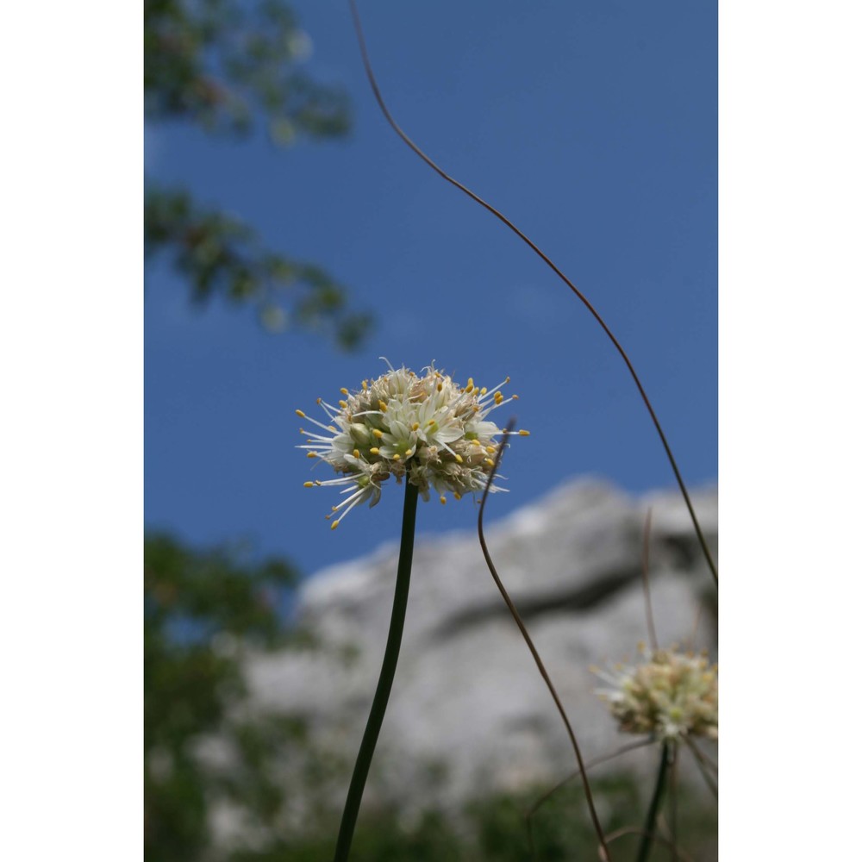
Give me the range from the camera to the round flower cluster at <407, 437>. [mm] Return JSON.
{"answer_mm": 253}

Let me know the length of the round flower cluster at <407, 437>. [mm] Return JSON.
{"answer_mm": 38}

